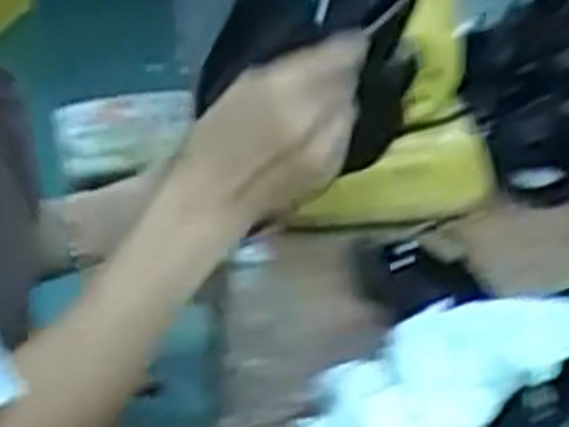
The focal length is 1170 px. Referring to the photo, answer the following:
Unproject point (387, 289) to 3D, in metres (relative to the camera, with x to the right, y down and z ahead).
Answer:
(0.088, 0.065, 0.996)

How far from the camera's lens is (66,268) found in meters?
0.92

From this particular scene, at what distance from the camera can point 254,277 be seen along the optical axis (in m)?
1.12

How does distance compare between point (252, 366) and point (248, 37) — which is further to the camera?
point (252, 366)

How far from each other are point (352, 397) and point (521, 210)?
18.10 inches

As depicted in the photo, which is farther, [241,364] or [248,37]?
[241,364]

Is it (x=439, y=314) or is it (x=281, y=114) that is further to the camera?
(x=439, y=314)

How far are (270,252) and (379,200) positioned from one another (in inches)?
4.64

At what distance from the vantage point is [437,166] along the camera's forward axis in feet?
3.67

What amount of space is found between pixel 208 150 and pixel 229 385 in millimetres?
282

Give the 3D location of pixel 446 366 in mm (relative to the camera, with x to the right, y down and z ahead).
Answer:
(110, 104, 784)

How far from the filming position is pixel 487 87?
125.9 cm

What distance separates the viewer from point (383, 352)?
82.2 centimetres

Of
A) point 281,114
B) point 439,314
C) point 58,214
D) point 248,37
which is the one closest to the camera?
point 281,114

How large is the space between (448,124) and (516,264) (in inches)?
8.07

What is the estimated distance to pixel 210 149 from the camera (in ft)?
2.26

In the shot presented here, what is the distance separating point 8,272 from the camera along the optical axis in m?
0.82

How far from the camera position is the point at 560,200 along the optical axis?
46.75 inches

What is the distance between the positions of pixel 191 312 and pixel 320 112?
0.43m

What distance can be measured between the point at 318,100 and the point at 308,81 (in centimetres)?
1.8

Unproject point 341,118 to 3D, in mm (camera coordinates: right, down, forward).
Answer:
(32, -53, 659)

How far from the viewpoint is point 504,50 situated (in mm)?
1254

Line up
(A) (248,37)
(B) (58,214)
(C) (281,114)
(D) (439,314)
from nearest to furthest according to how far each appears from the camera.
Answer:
(C) (281,114), (A) (248,37), (D) (439,314), (B) (58,214)
